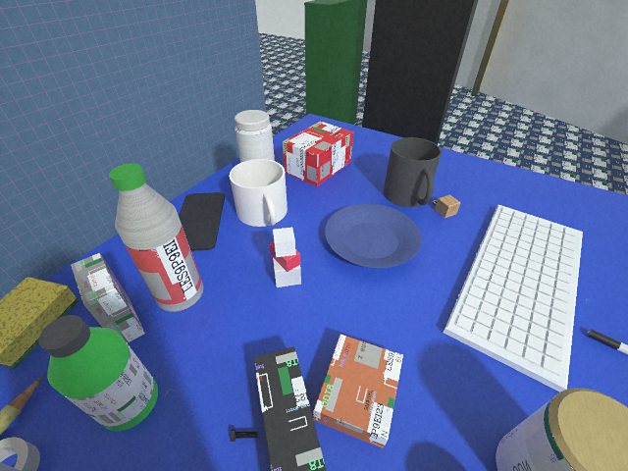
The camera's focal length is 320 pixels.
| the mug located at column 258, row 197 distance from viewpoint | 51.4cm |
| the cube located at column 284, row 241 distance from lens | 40.6cm |
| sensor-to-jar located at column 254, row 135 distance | 56.6cm |
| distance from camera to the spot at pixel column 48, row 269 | 62.9cm |
